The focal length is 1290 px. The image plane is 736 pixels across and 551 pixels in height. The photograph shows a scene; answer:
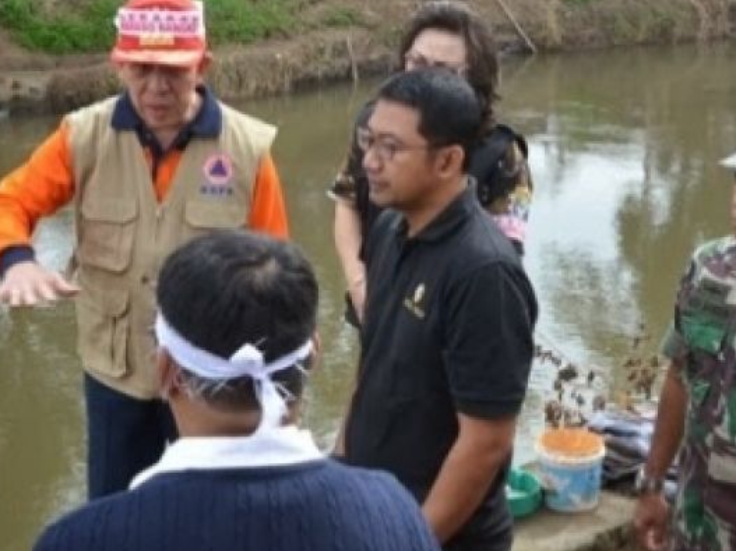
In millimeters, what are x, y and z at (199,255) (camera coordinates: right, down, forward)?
(-231, -27, 1762)

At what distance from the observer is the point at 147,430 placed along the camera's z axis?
3.47m

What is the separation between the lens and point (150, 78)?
3.27 m

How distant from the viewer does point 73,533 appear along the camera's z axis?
1.65 meters

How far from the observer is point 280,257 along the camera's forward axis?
179 cm

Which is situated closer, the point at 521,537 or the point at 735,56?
the point at 521,537

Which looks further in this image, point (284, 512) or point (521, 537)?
point (521, 537)

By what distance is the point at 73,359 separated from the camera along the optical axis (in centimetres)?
868

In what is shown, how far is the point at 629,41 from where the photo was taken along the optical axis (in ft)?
79.1

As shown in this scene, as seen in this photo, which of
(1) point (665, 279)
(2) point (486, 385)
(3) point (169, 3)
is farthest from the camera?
(1) point (665, 279)

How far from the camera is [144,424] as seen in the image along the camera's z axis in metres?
3.46

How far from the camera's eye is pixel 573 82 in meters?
20.6

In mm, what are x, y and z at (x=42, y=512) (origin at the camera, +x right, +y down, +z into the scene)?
(-1654, 1200, 6650)

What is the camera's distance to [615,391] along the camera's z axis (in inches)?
302

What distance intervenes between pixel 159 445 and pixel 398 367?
42.2 inches

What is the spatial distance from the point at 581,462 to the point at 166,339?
7.06 feet

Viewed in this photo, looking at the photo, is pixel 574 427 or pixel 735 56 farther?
pixel 735 56

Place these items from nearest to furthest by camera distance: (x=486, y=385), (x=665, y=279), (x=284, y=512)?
(x=284, y=512), (x=486, y=385), (x=665, y=279)

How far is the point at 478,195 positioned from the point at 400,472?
88 centimetres

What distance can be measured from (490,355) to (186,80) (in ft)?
4.03

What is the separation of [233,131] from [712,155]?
12946mm

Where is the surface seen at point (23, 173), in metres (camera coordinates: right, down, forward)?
(-0.91, -0.27, 3.38)

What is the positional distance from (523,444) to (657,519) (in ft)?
12.4
